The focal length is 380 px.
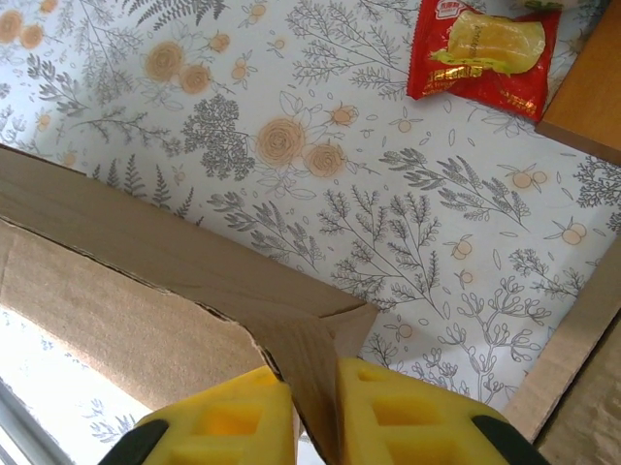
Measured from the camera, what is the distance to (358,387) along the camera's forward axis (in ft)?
0.241

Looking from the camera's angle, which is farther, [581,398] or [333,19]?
[333,19]

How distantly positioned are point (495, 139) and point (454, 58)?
0.063 metres

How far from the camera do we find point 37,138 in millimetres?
373

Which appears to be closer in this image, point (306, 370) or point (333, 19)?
point (306, 370)

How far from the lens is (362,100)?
294mm

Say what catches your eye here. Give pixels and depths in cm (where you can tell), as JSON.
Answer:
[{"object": "red snack packet", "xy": [481, 53], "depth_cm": 25.6}, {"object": "box", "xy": [310, 339]}]

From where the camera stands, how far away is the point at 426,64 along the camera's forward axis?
26.7 cm

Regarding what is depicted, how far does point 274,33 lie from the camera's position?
325 millimetres

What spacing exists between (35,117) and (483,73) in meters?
0.415

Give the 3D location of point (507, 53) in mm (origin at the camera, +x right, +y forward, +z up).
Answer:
(130, 250, 119)

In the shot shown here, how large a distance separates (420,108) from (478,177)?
6.7cm

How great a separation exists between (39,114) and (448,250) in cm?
41.0

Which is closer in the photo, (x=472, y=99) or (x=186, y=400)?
(x=186, y=400)

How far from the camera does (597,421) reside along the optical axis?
0.178 meters

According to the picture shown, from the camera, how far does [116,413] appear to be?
0.301 m

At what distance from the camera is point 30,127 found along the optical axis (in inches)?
14.87

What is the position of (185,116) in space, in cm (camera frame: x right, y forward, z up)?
(-11.3, 33.3, 10.2)
